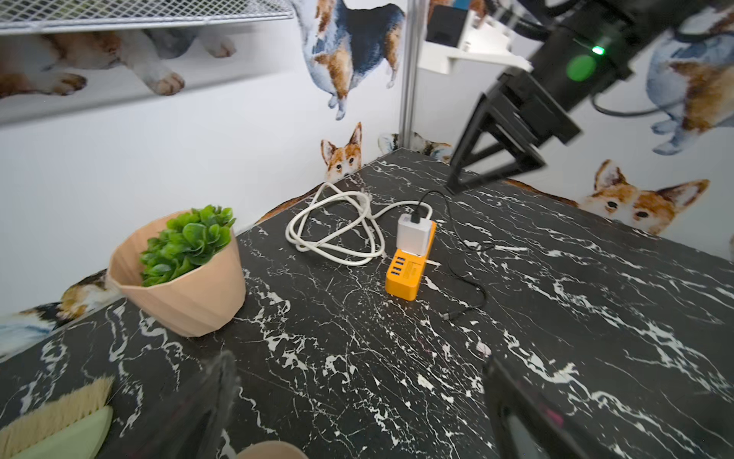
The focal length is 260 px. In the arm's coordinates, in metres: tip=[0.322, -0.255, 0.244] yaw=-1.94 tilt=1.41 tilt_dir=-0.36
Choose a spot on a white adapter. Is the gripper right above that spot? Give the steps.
White adapter: pixel (414, 233)
Going straight down, the gripper lands: below the picture
Offset right in the picture ~ 0.083 m
Offset up in the picture ~ 0.270 m
Picture right, in the arm's axes = (cos(yaw), sin(yaw)) = (cos(-1.94), sin(-1.94)) = (-0.361, -0.933)
Picture up, in the arm's axes = (-sin(yaw), cos(yaw)) = (0.933, -0.361)
Move = offset right * picture right + offset up * picture up = 0.083 * (-0.361, -0.933) + 0.270 * (0.933, -0.361) = (0.222, -0.175) m
Target = tip + move = (0.322, -0.255) + (0.222, -0.175) = (0.544, -0.430) m
Distance to move = sqrt(0.222**2 + (-0.175)**2) = 0.283 m
Lined up (within 0.02 m)? 0.283 >= 0.02, so no
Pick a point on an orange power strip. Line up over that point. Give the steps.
Orange power strip: pixel (406, 268)
Going straight down, the gripper lands: below the picture
Offset right in the picture ~ 0.071 m
Offset up in the picture ~ 0.239 m
Picture right, in the arm's axes = (cos(yaw), sin(yaw)) = (cos(-1.94), sin(-1.94)) = (-0.361, -0.933)
Picture up, in the arm's axes = (-sin(yaw), cos(yaw)) = (0.933, -0.361)
Move = offset right * picture right + offset up * picture up = 0.071 * (-0.361, -0.933) + 0.239 * (0.933, -0.361) = (0.197, -0.153) m
Target = tip + move = (0.322, -0.255) + (0.197, -0.153) = (0.519, -0.408) m
Distance to move = sqrt(0.197**2 + (-0.153)**2) = 0.249 m
Lined up before moving (within 0.02 m)? 0.249 >= 0.02, so no
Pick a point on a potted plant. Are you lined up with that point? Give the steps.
Potted plant: pixel (174, 266)
Going straight down, the gripper lands: below the picture
Offset right in the picture ~ -0.210 m
Offset up in the picture ~ 0.159 m
Picture right, in the arm's axes = (cos(yaw), sin(yaw)) = (cos(-1.94), sin(-1.94)) = (-0.361, -0.933)
Picture up, in the arm's axes = (-sin(yaw), cos(yaw)) = (0.933, -0.361)
Move = offset right * picture right + offset up * picture up = -0.210 * (-0.361, -0.933) + 0.159 * (0.933, -0.361) = (0.224, 0.139) m
Target = tip + move = (0.322, -0.255) + (0.224, 0.139) = (0.546, -0.116) m
Distance to move = sqrt(0.224**2 + 0.139**2) = 0.264 m
Lined up (within 0.02 m)? 0.264 >= 0.02, so no
